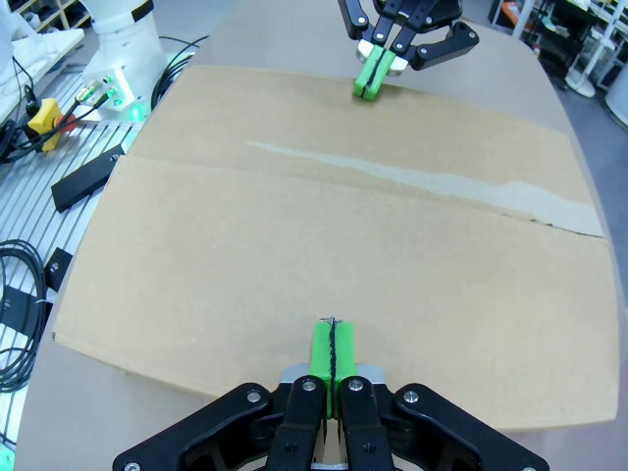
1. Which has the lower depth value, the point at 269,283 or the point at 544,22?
point at 269,283
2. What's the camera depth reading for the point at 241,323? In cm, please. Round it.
17
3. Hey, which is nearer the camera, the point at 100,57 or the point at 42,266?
point at 42,266
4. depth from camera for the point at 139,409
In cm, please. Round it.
23
